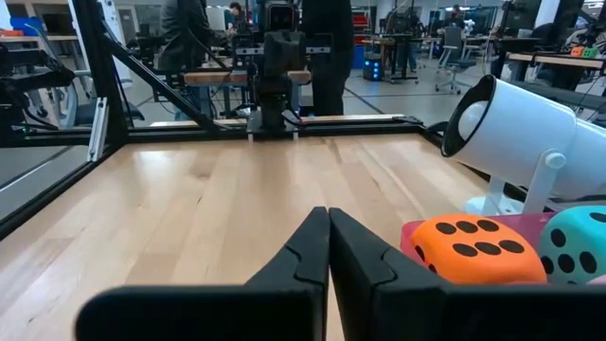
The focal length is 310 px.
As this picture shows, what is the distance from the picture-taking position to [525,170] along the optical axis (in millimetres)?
340

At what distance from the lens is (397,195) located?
1.578 feet

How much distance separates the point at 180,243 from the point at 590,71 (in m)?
3.81

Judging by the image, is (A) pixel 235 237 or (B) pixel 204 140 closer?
(A) pixel 235 237

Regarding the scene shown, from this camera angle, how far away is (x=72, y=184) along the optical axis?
21.05 inches

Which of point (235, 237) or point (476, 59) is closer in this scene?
point (235, 237)

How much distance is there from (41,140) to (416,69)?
573.8 centimetres

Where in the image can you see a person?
[329, 83]

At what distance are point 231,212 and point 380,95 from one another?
15.847 ft

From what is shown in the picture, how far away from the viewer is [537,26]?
3347 millimetres

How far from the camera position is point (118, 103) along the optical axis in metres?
0.68

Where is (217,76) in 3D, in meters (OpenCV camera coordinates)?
(-0.505, -0.555, 1.842)

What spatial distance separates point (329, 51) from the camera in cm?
56.8

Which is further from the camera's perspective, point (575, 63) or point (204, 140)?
point (575, 63)

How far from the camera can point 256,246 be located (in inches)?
14.59

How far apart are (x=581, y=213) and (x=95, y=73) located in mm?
818

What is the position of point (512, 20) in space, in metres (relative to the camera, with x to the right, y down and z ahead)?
(2.420, -1.704, 3.499)

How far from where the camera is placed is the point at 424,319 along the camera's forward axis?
1.63 inches
